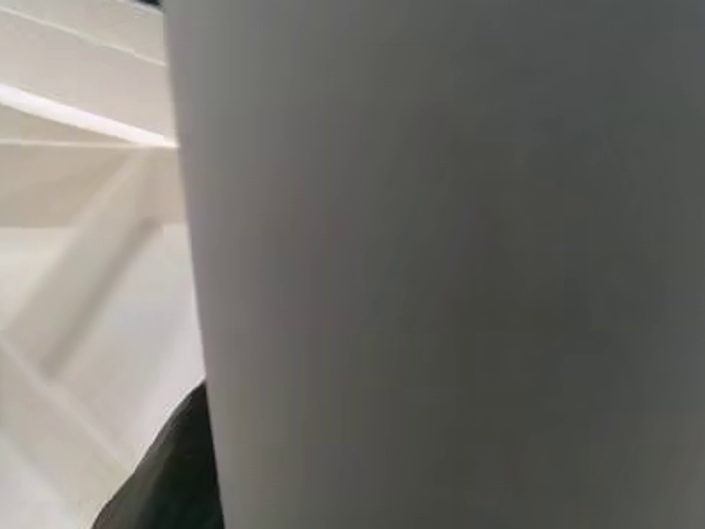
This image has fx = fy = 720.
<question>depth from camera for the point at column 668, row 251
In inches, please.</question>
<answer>about 1.8 inches</answer>
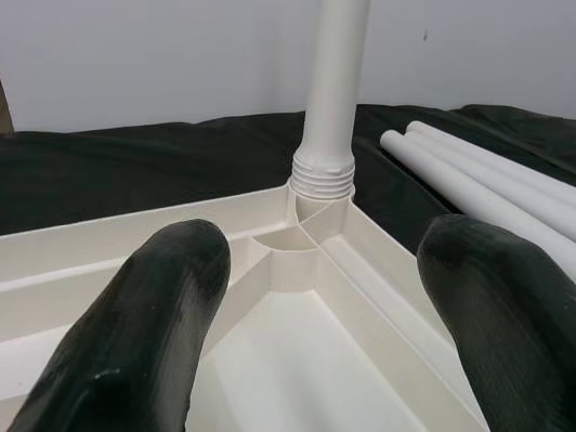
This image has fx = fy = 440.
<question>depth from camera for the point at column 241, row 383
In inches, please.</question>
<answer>about 9.6 inches</answer>
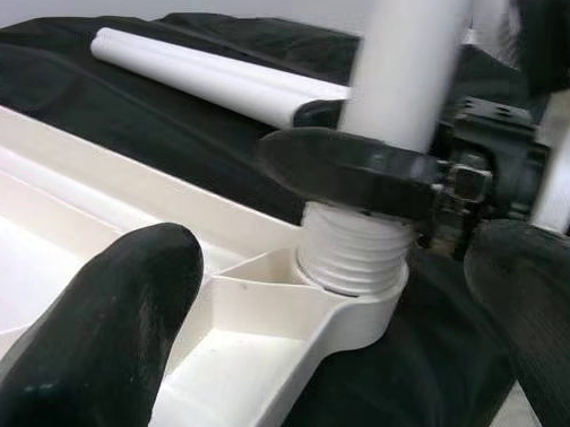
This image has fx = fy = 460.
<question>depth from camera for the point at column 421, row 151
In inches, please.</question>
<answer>about 6.9 inches</answer>
